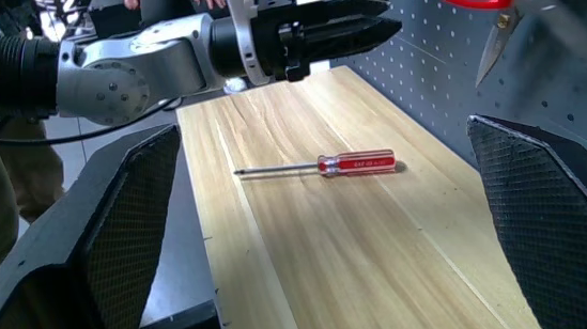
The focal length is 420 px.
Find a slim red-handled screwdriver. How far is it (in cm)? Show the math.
Location: (379, 161)
Edge pixels: (235, 174), (395, 160)
Size in the image = √((395 − 235)² + (174 − 160)²) = 161 px
Real size ≈ 18.2 cm
Distance from the camera = focal length × real size ÷ size in the image = 420 × 18.2 ÷ 161 = 47.5 cm
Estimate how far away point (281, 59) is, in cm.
30.5
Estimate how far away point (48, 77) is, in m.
0.29
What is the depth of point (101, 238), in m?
0.06
